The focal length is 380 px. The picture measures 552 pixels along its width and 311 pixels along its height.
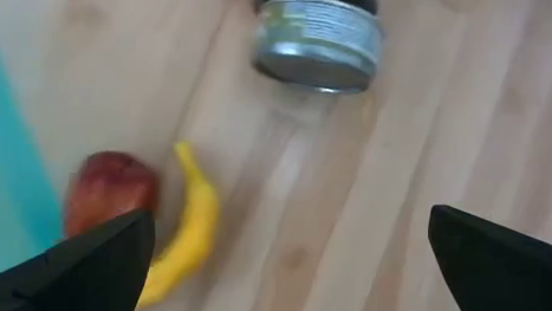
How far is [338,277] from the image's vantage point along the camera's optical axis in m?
0.30

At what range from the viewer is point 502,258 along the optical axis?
0.08 m

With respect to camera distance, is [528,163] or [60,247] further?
[528,163]

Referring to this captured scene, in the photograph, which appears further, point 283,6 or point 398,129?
point 398,129

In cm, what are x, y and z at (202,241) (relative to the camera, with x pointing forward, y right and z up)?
(25.4, -4.9, -5.8)

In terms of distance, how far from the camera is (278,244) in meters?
0.29

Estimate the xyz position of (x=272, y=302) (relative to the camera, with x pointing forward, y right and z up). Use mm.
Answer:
(290, -3, -111)

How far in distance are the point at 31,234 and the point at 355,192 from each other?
24.1 centimetres

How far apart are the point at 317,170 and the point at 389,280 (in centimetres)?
10.5

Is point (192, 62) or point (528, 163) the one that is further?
point (528, 163)

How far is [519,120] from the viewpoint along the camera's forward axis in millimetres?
330

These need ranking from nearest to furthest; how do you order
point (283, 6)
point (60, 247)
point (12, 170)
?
1. point (60, 247)
2. point (283, 6)
3. point (12, 170)

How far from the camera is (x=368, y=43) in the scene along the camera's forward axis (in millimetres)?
227

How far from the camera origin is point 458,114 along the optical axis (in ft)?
1.05

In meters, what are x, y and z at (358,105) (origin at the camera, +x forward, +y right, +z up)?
(0.307, 0.065, 0.040)

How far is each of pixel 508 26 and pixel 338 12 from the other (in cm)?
20.2

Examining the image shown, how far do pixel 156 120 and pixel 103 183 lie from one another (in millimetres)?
73

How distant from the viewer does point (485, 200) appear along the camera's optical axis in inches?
12.67

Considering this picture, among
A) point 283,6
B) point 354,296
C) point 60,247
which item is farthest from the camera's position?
point 354,296

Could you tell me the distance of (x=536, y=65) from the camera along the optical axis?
0.33 meters

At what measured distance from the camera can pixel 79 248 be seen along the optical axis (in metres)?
0.07

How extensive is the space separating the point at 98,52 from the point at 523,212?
36.4 cm

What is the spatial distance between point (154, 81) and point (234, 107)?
0.207 ft
